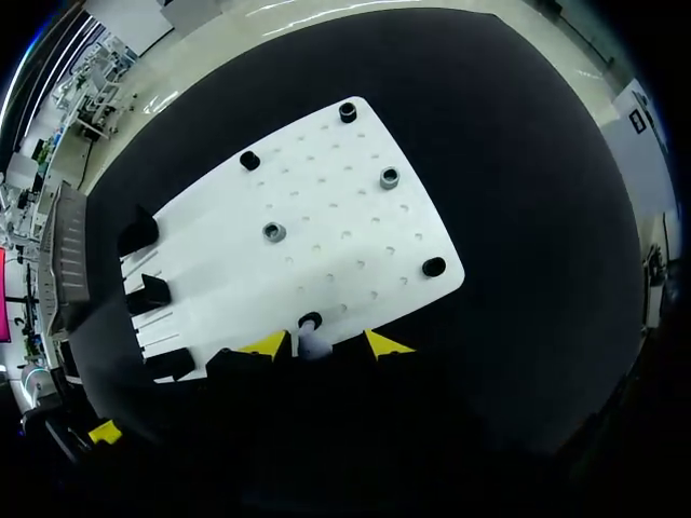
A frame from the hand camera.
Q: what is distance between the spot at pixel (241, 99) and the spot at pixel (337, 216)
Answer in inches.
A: 6.4
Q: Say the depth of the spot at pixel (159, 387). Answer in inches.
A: 6.3
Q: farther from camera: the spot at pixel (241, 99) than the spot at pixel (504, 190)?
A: Yes
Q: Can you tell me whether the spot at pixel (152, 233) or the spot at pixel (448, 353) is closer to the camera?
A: spot at pixel (448, 353)
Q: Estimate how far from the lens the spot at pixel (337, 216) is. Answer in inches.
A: 5.6
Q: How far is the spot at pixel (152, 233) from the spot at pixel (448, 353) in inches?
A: 9.9
